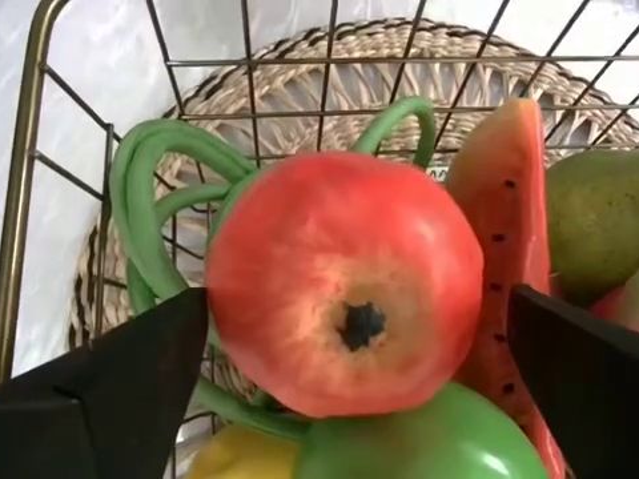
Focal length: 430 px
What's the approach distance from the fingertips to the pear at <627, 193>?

6.0 centimetres

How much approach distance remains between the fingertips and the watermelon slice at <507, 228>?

3.9 centimetres

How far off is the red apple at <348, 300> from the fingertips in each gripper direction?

Left 0.6 centimetres, then up 1.1 centimetres, then back 1.5 centimetres

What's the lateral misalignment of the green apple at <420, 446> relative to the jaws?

Right 1.1 centimetres

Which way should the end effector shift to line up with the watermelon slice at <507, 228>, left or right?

Right

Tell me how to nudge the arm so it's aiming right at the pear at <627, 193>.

Right 10.2 centimetres, then up 1.4 centimetres

